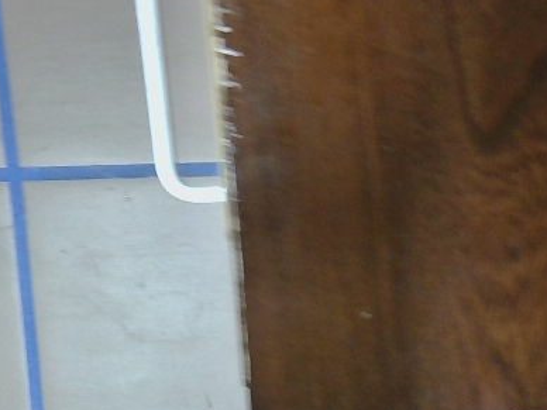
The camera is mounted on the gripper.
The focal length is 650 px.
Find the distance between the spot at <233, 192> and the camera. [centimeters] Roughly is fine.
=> The depth is 26 centimeters.
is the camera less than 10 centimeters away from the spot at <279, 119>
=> No.
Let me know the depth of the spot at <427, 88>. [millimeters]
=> Maybe 255 millimeters.
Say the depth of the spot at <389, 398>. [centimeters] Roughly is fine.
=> I'd say 28 centimeters.
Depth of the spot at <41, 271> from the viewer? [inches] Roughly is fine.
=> The spot at <41, 271> sits about 19 inches away.
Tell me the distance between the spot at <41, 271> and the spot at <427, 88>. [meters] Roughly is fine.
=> About 0.33 meters.
